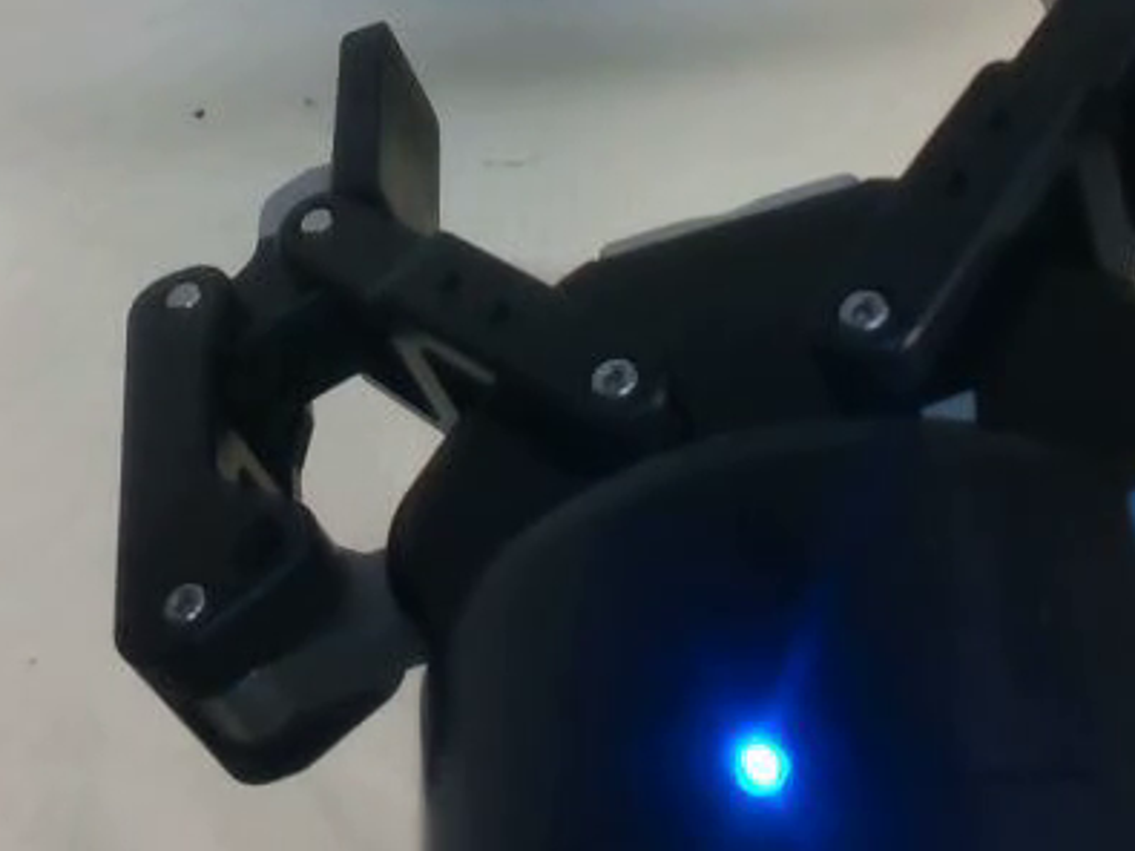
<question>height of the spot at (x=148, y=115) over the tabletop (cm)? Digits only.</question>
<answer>0.0</answer>
